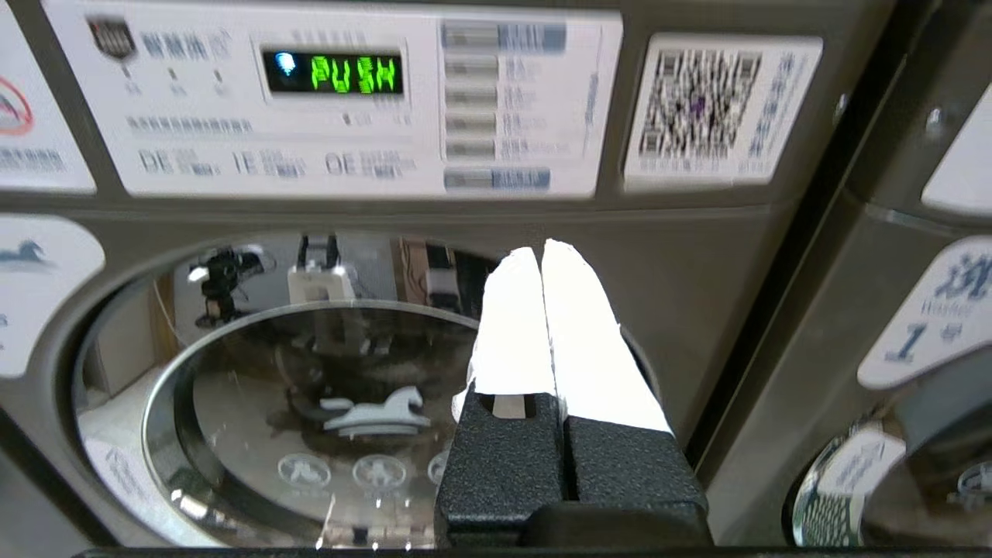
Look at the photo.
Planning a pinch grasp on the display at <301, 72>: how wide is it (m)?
Roughly 0.020 m
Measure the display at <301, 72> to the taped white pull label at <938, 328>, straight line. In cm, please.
Roughly 45.0 cm
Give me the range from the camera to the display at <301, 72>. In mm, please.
Roughly 259 mm
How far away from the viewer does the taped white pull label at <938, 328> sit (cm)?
Roughly 36.2 cm
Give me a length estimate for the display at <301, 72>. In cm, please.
Roughly 7.0 cm
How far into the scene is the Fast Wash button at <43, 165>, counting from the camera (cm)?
Roughly 28.4 cm
